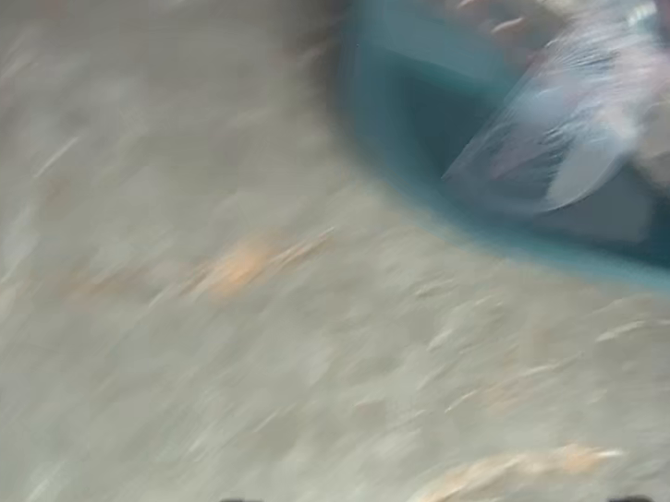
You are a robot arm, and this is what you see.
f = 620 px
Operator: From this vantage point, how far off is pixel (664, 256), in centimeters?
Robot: 26.6 centimeters
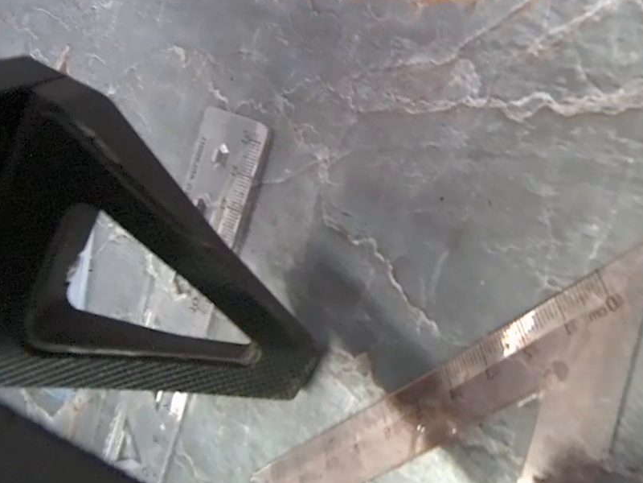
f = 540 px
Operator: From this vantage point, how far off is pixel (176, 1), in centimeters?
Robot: 22.2 centimeters
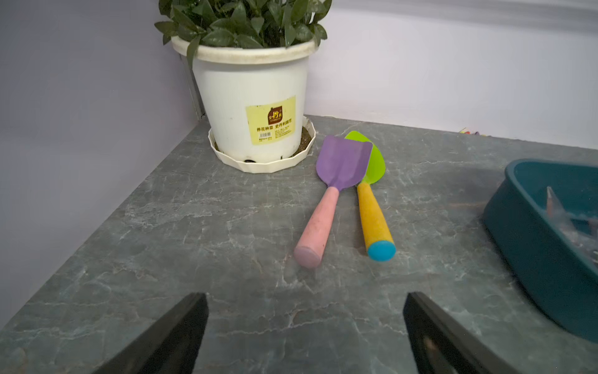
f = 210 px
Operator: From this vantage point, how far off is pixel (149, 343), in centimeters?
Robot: 6.9 centimeters
